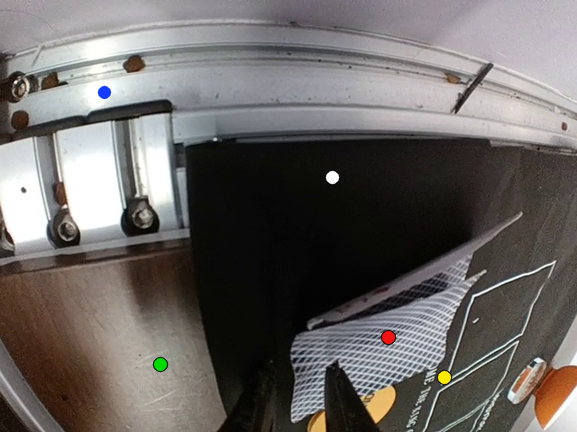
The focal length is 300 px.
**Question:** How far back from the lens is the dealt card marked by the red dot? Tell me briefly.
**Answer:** 104 mm.

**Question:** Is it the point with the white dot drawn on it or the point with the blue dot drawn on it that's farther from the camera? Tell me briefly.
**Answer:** My answer is the point with the blue dot drawn on it.

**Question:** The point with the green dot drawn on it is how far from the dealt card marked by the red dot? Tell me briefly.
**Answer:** approx 83 mm

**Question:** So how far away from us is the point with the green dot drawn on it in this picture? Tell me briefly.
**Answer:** 92 mm.

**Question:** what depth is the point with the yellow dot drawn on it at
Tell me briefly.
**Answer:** It's about 156 mm away.

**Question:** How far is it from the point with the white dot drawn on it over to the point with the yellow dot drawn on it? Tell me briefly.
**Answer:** Roughly 154 mm in a straight line.

